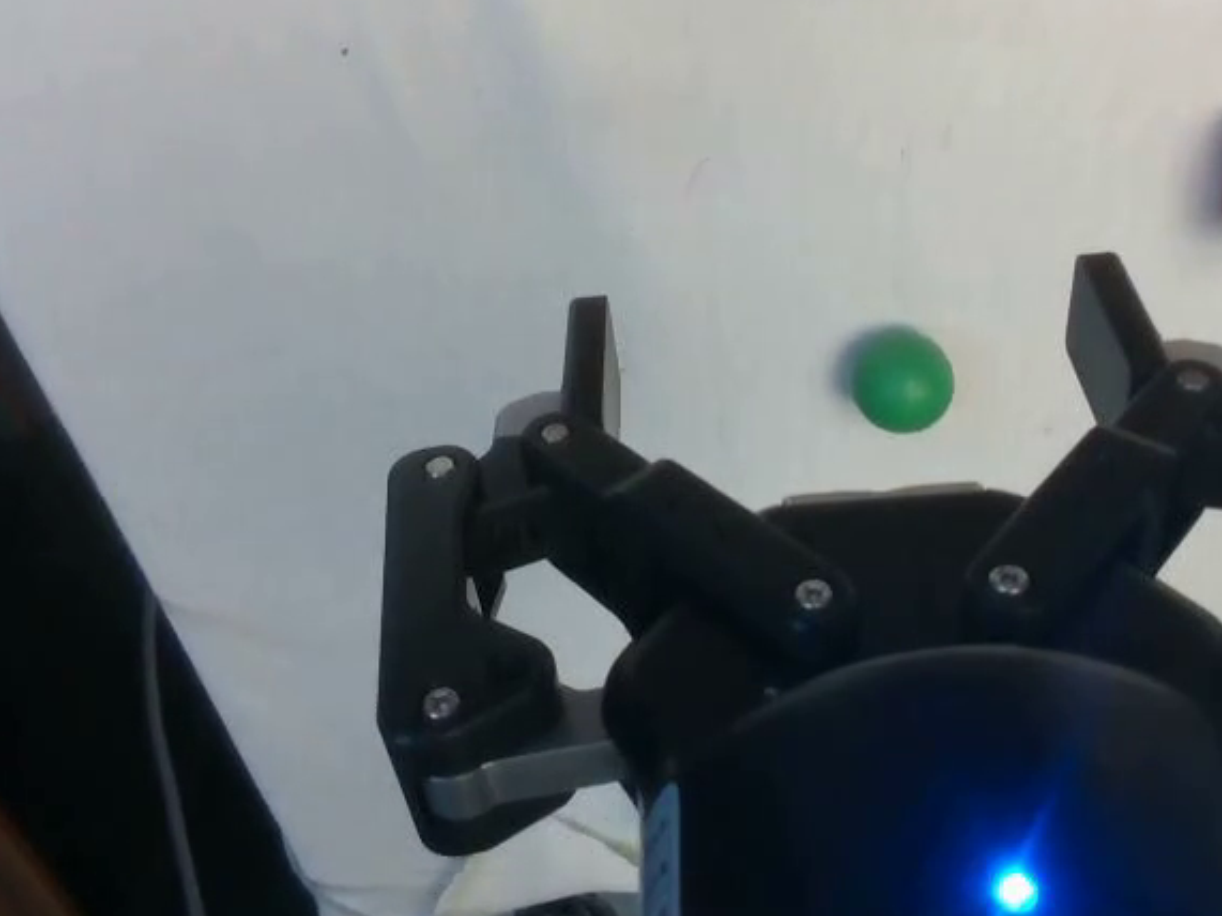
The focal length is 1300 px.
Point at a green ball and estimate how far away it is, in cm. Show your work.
Location: (904, 375)
Opposite edges: (903, 328), (903, 431)
Size in the image = 431 - 328 = 103 px
True size ≈ 4.4 cm
Depth = focal length × true size / size in the image = 1300 × 4.4 / 103 = 55.5 cm
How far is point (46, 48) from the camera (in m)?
0.481
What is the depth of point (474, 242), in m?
0.537
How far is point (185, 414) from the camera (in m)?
0.598
